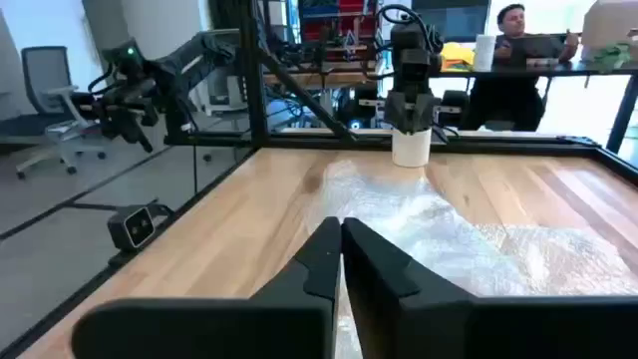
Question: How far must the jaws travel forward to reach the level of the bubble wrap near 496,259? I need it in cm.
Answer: 23.6 cm

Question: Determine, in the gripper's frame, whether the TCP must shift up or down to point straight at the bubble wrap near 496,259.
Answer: down

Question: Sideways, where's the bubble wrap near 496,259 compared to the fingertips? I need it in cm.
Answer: right by 20.8 cm

